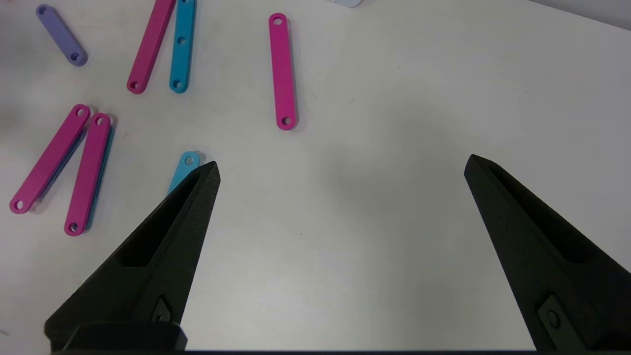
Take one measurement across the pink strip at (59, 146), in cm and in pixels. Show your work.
Actual size ≈ 12.8 cm
Endpoints: (16, 213), (87, 106)
Size in the image = √((87 − 16)² + (213 − 106)²) = 128 px
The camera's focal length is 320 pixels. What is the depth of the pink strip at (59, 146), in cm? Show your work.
Distance = focal length × actual size / size in the image = 320 × 12.8 / 128 = 32.0 cm
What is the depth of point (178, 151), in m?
0.341
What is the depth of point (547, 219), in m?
0.088
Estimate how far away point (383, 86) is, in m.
0.344
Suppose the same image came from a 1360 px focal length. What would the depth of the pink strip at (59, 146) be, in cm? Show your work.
Distance = focal length × actual size / size in the image = 1360 × 12.8 / 128 = 136.0 cm
